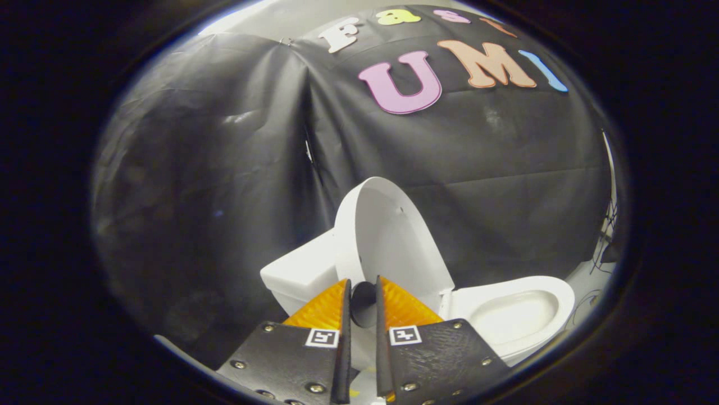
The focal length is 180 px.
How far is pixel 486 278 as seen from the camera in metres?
0.615

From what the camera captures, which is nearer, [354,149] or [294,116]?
[294,116]

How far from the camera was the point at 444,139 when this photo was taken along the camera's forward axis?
1.902ft

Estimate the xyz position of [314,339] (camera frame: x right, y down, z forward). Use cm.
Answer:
(-2.2, 6.6, 6.0)

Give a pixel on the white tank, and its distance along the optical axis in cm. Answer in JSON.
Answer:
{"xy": [300, 269], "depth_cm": 19.1}

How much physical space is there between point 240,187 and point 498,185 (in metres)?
0.862

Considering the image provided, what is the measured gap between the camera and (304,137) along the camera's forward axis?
638mm

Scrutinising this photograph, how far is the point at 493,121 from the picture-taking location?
18.34 inches

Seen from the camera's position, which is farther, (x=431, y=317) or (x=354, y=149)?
(x=354, y=149)

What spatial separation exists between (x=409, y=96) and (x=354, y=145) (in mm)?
329

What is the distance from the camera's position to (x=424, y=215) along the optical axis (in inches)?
27.29

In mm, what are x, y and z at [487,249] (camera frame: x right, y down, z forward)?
(485, 179, 596)

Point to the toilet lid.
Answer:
(388, 236)

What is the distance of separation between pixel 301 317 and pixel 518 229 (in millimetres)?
756

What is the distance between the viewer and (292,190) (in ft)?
1.853

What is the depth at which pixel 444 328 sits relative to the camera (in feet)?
0.212

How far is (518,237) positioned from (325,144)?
866mm

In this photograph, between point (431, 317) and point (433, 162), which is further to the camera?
point (433, 162)

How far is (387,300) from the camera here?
0.106 m
